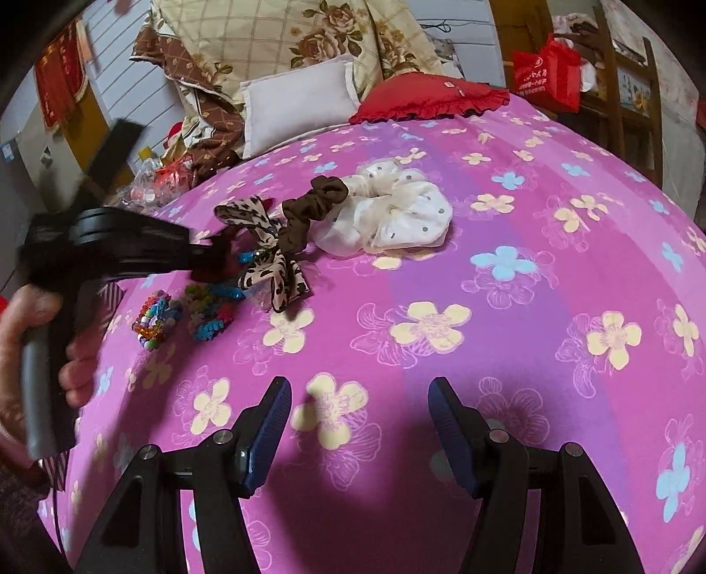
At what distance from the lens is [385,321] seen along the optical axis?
0.160m

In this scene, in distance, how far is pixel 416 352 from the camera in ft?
0.463

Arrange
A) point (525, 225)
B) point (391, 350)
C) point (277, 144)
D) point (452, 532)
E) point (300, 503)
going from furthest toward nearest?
1. point (277, 144)
2. point (525, 225)
3. point (391, 350)
4. point (300, 503)
5. point (452, 532)

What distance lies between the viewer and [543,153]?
25.8 cm

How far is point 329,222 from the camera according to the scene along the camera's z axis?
7.76 inches

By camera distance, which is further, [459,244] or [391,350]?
[459,244]

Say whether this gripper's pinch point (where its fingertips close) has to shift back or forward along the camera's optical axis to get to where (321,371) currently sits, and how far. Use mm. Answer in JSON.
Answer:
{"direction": "forward", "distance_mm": 20}

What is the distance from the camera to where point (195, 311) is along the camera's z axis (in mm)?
210

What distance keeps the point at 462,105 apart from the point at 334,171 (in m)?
0.356

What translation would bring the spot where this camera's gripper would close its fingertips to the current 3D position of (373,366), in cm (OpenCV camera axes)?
(0.9, -0.8, 1.4)

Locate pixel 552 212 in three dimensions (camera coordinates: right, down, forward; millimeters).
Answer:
(172, -89, 181)

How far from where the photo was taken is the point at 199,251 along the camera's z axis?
0.189m

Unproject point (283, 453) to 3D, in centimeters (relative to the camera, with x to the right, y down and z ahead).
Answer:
(-3.7, 7.2, 12.3)

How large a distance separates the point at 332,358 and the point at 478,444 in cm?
9.7

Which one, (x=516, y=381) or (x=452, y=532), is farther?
(x=516, y=381)

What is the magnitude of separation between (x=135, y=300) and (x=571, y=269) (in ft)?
1.568

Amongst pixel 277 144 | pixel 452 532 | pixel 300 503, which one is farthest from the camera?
pixel 277 144

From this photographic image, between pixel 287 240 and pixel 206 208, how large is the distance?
344 mm

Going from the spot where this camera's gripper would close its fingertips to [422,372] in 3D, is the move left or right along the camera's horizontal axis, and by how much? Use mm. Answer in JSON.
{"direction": "right", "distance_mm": 33}

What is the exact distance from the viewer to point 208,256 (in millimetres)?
201

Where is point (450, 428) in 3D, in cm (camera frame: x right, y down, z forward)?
(3.5, 4.2, 8.9)

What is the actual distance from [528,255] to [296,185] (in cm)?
30.6

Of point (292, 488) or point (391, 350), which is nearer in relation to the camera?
point (292, 488)

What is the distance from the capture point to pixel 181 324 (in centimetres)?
21.6

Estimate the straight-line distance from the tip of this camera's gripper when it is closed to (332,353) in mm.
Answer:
32

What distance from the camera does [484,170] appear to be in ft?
0.824

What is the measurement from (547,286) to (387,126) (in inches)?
18.83
